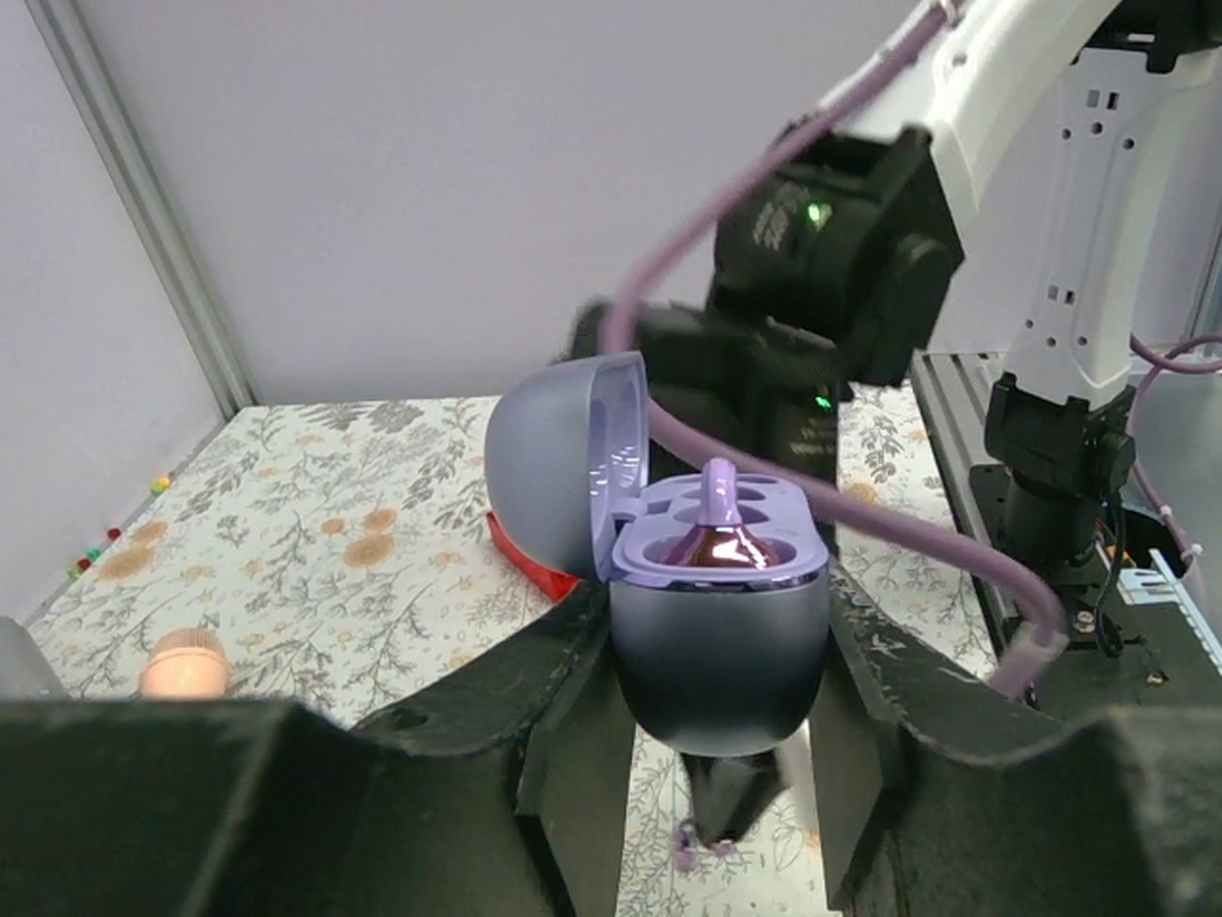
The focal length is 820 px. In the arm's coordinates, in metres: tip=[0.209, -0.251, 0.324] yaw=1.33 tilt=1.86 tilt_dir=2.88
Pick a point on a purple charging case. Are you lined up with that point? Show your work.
Purple charging case: at (720, 629)
Where the gripper would land if it went straight down: below the image
Error right in the image ≈ 0.003 m
Error up in the image ≈ -0.040 m, ignoring height (the point only appears above the landing spot because of the viewpoint)
Image right, in the arm's axes = (cos(yaw), sin(yaw)) = (cos(1.33), sin(1.33)) = (0.238, 0.971)
Image up, in the arm's axes = (-sin(yaw), cos(yaw)) = (-0.971, 0.238)
Move = error right × image right + error up × image up = 0.003 × (0.238, 0.971) + (-0.040) × (-0.971, 0.238) = (0.040, -0.007) m
Target = tip + move = (0.209, -0.251) + (0.040, -0.007) = (0.249, -0.258) m
Distance to move = √(0.040² + (-0.007)²) = 0.041 m
Lined up (within 0.02 m)? 0.041 ≥ 0.02, so no
